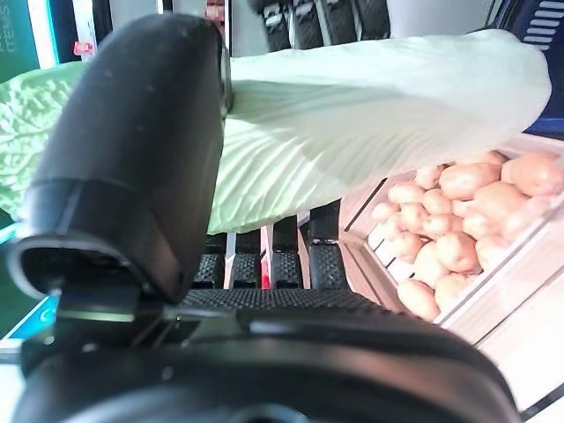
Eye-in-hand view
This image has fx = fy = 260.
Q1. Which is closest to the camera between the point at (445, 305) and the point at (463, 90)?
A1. the point at (463, 90)

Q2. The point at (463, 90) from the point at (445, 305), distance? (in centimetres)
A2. 45.3 cm

